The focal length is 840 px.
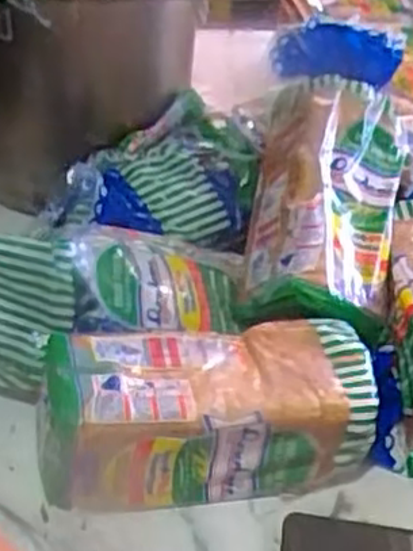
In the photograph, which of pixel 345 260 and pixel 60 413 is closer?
pixel 60 413

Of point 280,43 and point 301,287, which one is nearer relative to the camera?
point 301,287

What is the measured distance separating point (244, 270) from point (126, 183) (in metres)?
0.149

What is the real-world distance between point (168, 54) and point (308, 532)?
0.682 m

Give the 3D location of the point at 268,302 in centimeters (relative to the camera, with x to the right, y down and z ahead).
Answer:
(5.7, 2.6, 78.3)

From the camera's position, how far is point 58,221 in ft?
2.822

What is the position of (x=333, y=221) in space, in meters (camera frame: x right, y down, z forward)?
(0.117, -0.049, 0.798)

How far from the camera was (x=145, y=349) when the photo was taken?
27.10 inches

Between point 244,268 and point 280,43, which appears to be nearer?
point 244,268

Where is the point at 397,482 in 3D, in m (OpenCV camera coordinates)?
(0.171, 0.185, 0.748)

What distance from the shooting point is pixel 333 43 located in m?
0.931

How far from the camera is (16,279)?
0.727 meters

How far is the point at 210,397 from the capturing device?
649mm

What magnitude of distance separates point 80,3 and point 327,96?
254 millimetres

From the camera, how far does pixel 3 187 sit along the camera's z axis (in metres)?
1.002

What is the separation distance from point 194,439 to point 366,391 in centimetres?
14.7

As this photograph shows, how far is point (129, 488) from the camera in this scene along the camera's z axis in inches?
26.20

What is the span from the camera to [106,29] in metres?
0.779

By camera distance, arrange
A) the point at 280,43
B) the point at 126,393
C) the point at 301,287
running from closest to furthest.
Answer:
the point at 126,393
the point at 301,287
the point at 280,43

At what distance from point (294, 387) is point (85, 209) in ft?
0.973

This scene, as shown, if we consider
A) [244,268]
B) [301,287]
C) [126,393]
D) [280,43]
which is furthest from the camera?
[280,43]

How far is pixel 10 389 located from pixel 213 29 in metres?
0.737

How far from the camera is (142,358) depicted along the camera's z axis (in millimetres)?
682
